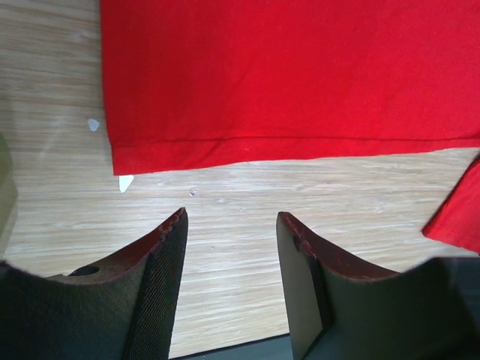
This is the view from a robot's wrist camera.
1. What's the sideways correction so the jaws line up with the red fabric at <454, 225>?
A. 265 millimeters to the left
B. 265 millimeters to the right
B.
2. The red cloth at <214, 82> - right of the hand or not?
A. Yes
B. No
B.
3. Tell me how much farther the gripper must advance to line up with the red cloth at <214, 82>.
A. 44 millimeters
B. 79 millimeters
B.
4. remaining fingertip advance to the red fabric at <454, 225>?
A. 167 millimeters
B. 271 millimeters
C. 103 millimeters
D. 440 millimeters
C.
